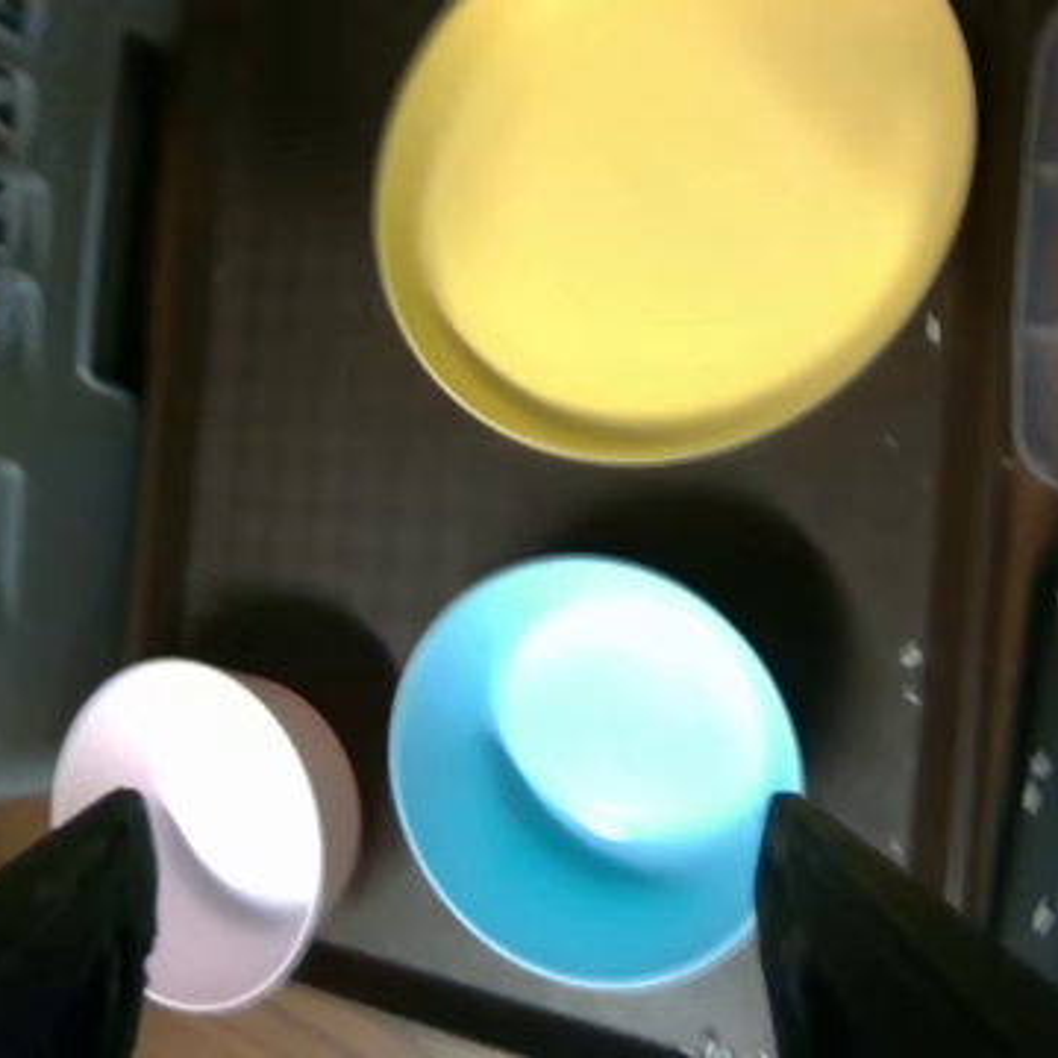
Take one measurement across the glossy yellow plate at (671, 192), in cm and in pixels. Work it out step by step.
Real size ≈ 18.1 cm
Edges: (377, 232), (953, 232)
Size in the image = 953 - 377 = 576 px
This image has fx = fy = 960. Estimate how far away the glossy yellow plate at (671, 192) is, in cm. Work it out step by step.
Distance = focal length · real size / size in the image = 960 · 18.1 / 576 = 30.2 cm
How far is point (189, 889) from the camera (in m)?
0.370
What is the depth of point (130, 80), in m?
0.389
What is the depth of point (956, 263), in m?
0.272
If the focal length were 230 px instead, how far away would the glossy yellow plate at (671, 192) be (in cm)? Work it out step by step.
Distance = focal length · real size / size in the image = 230 · 18.1 / 576 = 7.2 cm
